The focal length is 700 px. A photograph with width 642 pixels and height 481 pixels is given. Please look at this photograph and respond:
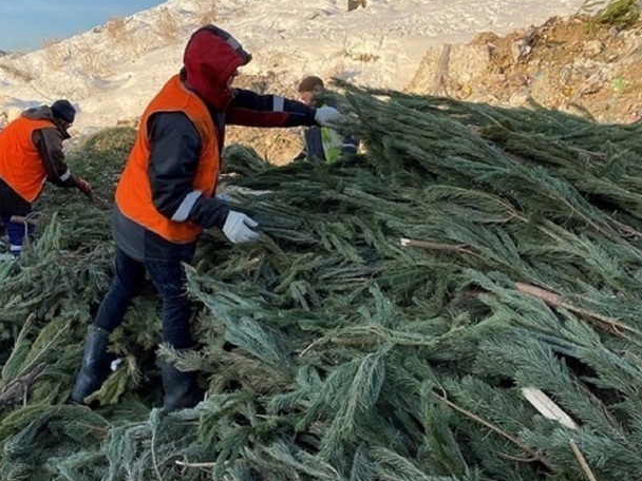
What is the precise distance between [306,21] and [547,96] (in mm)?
7781

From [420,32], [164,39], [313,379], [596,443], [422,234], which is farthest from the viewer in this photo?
[164,39]

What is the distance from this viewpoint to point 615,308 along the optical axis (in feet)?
9.06

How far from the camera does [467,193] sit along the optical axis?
3.64m

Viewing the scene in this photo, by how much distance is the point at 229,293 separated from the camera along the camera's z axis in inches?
135

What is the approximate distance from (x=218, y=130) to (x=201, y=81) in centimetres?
28

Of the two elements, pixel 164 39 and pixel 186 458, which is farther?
pixel 164 39

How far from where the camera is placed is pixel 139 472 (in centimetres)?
286

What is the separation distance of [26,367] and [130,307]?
63 centimetres

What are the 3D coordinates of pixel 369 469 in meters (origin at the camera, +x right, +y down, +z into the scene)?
(0.17, 0.83, 2.53)

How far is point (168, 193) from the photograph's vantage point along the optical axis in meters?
3.20

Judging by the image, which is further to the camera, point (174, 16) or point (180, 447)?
point (174, 16)

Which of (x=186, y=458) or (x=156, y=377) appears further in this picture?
(x=156, y=377)

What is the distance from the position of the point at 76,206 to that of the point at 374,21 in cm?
1096

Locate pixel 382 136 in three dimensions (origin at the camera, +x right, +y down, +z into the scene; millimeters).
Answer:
(366, -616, 4115)

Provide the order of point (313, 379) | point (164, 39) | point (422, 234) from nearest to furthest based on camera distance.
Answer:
point (313, 379), point (422, 234), point (164, 39)

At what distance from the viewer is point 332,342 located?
3121 millimetres

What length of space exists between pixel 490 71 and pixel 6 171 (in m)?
8.85

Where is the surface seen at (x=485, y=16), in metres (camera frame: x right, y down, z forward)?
(3.40, -4.65, 14.39)

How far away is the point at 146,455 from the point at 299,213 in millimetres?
1687

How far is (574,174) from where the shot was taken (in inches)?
144

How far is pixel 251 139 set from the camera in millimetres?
12100

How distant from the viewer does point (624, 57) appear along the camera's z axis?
35.2ft
